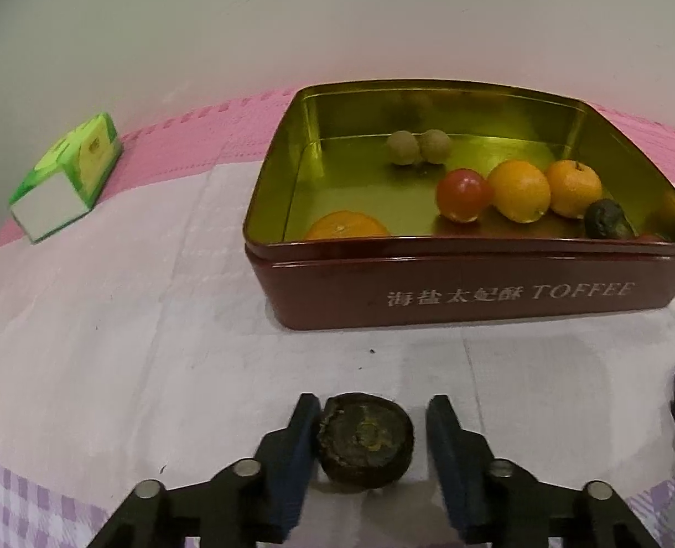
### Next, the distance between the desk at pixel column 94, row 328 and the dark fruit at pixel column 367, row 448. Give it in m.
0.175 m

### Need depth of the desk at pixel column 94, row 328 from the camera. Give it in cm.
16.7 cm

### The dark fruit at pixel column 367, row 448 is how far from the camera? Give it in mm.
93 mm

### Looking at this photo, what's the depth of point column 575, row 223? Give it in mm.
171 mm

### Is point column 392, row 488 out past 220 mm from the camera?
No

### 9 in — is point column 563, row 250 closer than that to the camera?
Yes

